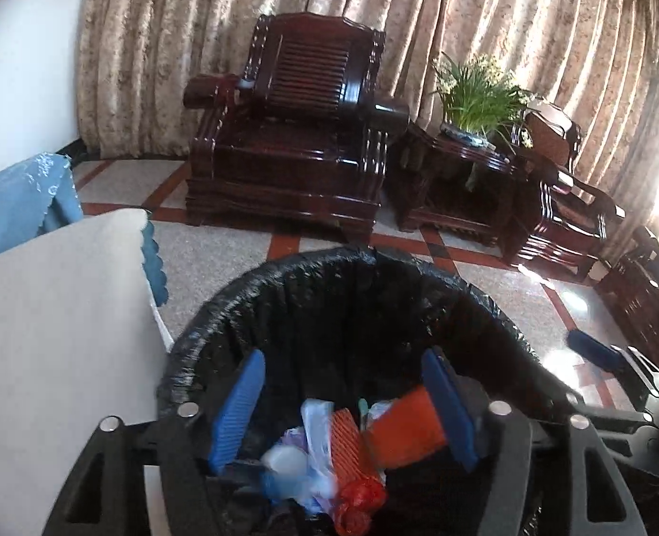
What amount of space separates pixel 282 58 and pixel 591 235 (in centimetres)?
207.0

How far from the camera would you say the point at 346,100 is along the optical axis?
1352mm

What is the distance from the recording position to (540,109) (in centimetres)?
137.8

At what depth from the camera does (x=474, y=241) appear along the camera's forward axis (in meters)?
1.48

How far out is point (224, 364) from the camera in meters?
0.23

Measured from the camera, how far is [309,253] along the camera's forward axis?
0.30 m

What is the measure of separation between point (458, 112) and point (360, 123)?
468mm

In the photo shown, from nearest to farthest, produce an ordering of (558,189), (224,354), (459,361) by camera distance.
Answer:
(224,354)
(459,361)
(558,189)

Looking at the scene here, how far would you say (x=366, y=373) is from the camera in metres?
0.37

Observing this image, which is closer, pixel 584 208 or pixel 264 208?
pixel 264 208

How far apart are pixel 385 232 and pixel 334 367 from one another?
3.539ft

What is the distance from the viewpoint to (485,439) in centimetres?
6.4

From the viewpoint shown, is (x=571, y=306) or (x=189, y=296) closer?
(x=189, y=296)

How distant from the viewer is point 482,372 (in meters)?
0.28

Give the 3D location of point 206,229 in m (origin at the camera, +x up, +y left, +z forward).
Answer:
(0.166, 0.524, 1.162)

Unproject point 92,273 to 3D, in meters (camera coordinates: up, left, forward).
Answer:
(-0.005, 0.272, 0.253)

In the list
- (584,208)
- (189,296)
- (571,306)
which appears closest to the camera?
(189,296)

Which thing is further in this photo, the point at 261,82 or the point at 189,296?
the point at 261,82

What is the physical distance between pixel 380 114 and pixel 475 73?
1.821 ft

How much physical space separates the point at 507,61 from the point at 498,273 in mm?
1423

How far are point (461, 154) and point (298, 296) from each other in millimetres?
1202

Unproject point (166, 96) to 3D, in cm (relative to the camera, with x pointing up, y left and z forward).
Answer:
(110.2, 106.2, 142.8)

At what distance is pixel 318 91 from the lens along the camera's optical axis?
1.34m
